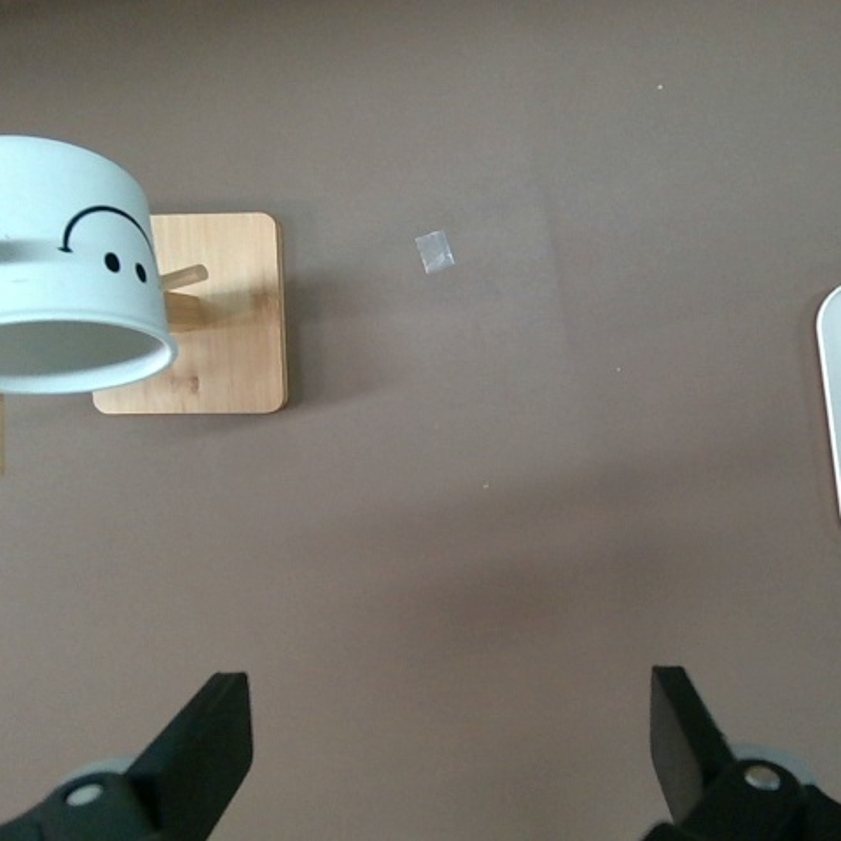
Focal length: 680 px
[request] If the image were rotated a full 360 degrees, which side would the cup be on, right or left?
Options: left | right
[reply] left
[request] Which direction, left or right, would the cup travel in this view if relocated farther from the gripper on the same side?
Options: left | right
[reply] left
